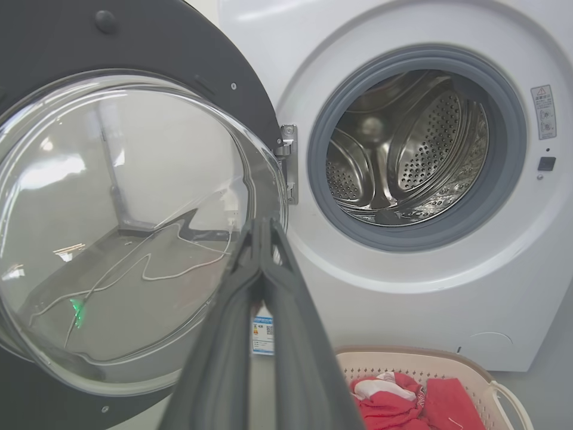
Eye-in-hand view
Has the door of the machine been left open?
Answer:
Yes, the door is swung wide open.
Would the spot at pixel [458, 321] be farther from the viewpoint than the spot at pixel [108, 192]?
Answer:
Yes
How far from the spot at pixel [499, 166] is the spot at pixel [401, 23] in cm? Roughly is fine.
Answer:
28
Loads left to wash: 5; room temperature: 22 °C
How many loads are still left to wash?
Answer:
5 loads
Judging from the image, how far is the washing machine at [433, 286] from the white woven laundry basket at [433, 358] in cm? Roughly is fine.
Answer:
13
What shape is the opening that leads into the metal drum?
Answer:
The opening into the drum is round.
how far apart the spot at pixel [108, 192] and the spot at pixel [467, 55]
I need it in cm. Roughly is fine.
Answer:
49
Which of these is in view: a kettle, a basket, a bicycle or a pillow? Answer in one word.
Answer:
Basket
